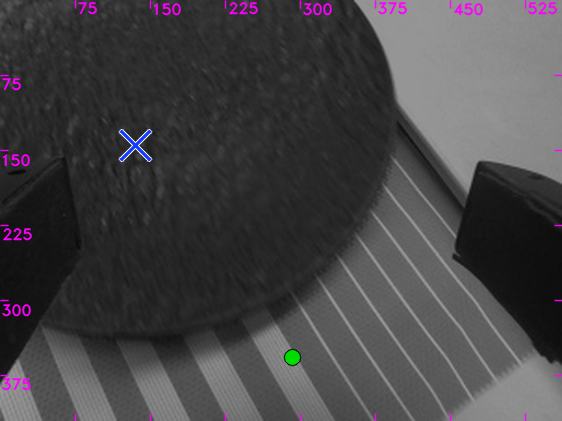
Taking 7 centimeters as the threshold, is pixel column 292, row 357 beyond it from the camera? yes
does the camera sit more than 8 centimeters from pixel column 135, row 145 yes
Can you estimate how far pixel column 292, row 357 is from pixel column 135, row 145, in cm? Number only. 10.7
